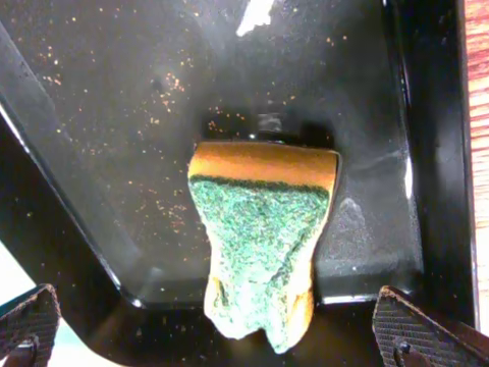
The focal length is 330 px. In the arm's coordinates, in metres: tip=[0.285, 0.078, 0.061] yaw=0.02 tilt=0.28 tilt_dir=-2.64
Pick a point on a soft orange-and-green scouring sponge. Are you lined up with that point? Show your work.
Soft orange-and-green scouring sponge: at (260, 182)
Spot straight below the gripper: (240, 219)
Offset right in the picture ≈ 0.006 m
Offset up in the picture ≈ 0.016 m
Picture right, in the arm's axes = (cos(yaw), sin(yaw)) = (cos(0.02), sin(0.02)) = (1.000, 0.020)
Picture up, in the arm's axes = (-sin(yaw), cos(yaw)) = (-0.020, 1.000)
Move = offset right × picture right + offset up × picture up = 0.006 × (1.000, 0.020) + 0.016 × (-0.020, 1.000) = (0.006, 0.016) m
Target = tip + move = (0.285, 0.078) + (0.006, 0.016) = (0.291, 0.094) m
Length of the move = √(0.006² + 0.016²) = 0.017 m
Lined up (within 0.02 m)? 0.017 < 0.02, so yes
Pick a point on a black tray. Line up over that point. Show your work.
Black tray: at (69, 173)
Spot straight below the gripper: (240, 219)
Offset right in the picture ≈ -0.097 m
Offset up in the picture ≈ -0.009 m (as if seen from straight overhead; perspective puts the point's pixel above the landing spot)
Picture right, in the arm's axes = (cos(yaw), sin(yaw)) = (cos(0.02), sin(0.02)) = (1.000, 0.020)
Picture up, in the arm's axes = (-sin(yaw), cos(yaw)) = (-0.020, 1.000)
Move = offset right × picture right + offset up × picture up = -0.097 × (1.000, 0.020) + (-0.009) × (-0.020, 1.000) = (-0.097, -0.011) m
Target = tip + move = (0.285, 0.078) + (-0.097, -0.011) = (0.188, 0.067) m
Length of the move = √((-0.097)² + (-0.011)²) = 0.098 m
Lined up to begin with (within 0.02 m)? 0.098 ≥ 0.02, so no
